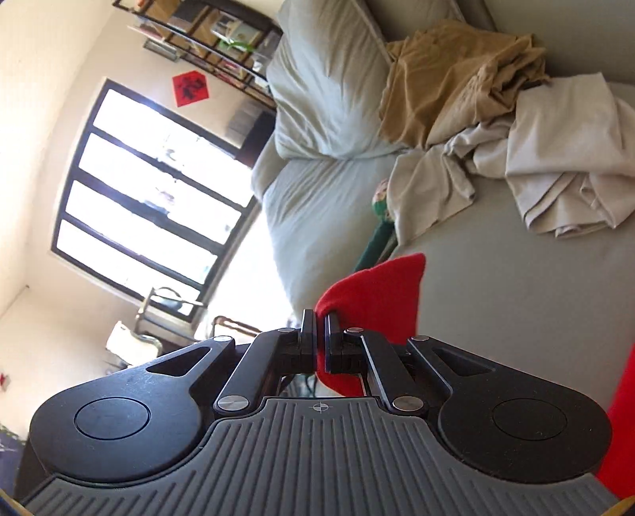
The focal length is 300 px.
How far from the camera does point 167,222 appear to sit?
2.944 metres

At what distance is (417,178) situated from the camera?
0.389 metres

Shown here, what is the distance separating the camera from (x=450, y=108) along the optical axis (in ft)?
1.056

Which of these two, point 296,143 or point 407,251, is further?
point 296,143

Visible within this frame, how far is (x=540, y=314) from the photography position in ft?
0.641

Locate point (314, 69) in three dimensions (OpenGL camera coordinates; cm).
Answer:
(-2.2, 40.8, -57.1)

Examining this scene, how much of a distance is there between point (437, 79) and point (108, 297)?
12.564ft

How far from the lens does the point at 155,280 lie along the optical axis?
10.260 ft

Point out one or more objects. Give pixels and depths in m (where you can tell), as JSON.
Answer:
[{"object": "sofa seat", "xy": [496, 298], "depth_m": 0.240}, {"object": "window", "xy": [151, 191]}]

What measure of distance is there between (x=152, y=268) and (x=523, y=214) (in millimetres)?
3586

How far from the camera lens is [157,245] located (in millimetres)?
2997

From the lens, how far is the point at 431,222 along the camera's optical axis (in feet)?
1.184

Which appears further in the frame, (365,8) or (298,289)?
(298,289)

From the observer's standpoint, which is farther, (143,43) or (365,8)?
(143,43)

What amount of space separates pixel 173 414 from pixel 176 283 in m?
3.622

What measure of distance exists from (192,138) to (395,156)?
276.1 centimetres

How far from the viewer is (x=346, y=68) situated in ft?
1.509

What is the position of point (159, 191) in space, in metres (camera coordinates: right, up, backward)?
(-1.781, 0.650, -2.794)
